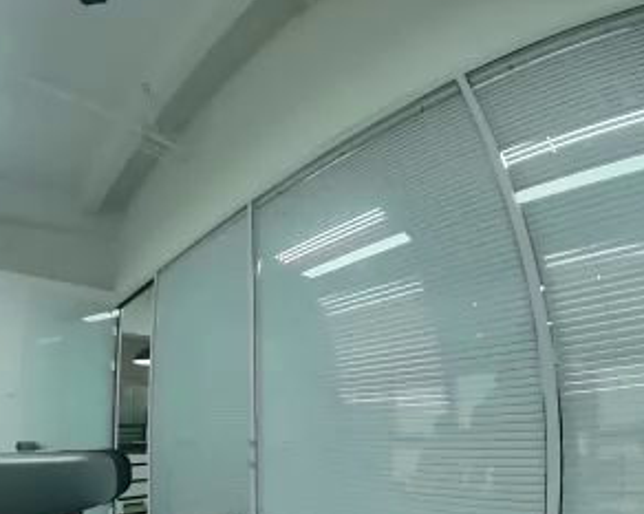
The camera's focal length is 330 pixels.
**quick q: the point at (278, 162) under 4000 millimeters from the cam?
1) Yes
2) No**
1)

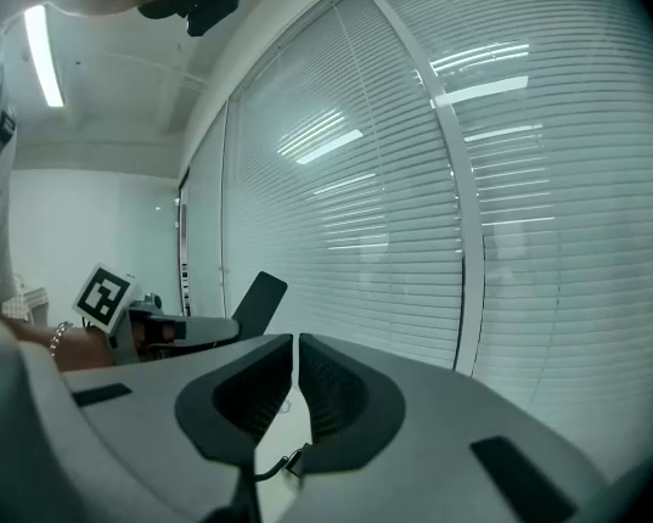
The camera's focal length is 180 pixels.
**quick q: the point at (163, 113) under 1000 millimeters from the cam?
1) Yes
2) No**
2)

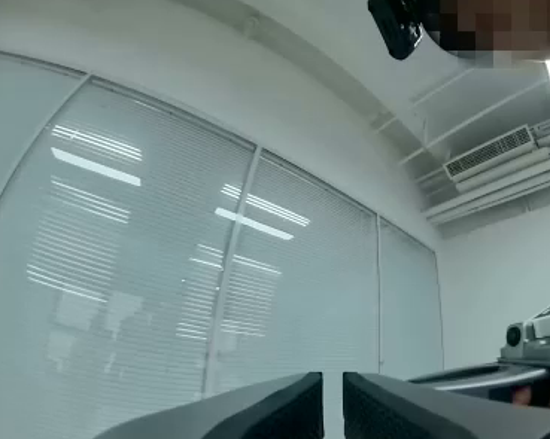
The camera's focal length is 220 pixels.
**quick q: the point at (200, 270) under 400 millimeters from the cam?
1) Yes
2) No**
2)

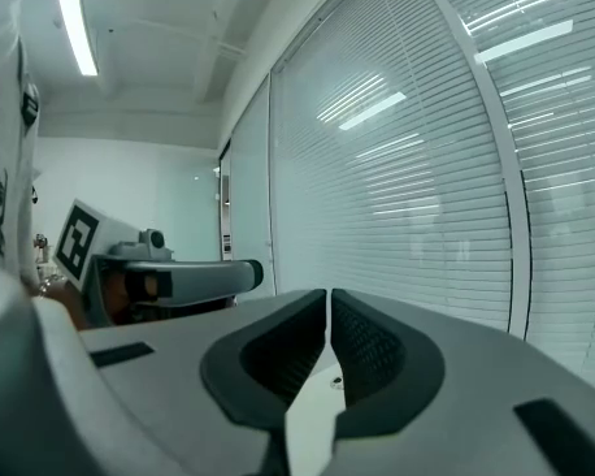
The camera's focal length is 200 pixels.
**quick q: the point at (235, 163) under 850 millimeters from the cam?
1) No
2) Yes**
1)

